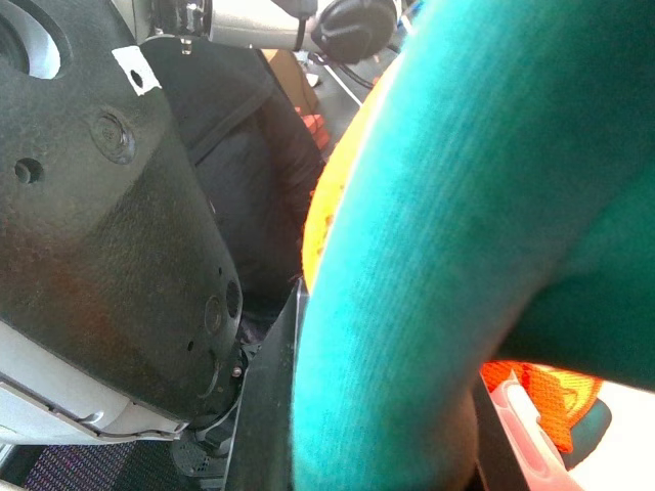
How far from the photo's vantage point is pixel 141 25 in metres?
0.242

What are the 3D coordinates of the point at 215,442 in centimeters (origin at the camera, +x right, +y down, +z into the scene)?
(-6.4, 11.9, 24.2)

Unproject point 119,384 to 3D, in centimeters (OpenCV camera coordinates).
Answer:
(-8.1, 5.5, 15.9)

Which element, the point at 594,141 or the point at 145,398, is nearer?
the point at 594,141

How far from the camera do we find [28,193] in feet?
0.411

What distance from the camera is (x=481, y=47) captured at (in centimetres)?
4.8

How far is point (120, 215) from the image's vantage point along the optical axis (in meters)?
0.155

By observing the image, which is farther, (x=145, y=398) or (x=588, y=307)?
(x=145, y=398)

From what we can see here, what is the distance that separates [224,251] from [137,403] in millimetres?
104

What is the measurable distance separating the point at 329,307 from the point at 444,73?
36mm

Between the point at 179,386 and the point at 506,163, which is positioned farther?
the point at 179,386

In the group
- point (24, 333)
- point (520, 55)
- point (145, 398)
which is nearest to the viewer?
point (520, 55)

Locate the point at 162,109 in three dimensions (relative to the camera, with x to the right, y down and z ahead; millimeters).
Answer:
(-77, -66, 194)

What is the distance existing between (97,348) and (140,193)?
2.47 inches

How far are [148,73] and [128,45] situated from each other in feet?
0.047

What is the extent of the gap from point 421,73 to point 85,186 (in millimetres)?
132

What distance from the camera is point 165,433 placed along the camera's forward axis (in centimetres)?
19.5

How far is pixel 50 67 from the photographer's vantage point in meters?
0.146

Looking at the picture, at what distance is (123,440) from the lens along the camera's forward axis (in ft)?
0.554

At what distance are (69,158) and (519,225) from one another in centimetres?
14.4

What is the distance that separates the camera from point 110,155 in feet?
0.501

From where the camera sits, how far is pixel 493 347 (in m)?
0.067

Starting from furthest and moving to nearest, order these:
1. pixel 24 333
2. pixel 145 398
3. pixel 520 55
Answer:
1. pixel 145 398
2. pixel 24 333
3. pixel 520 55
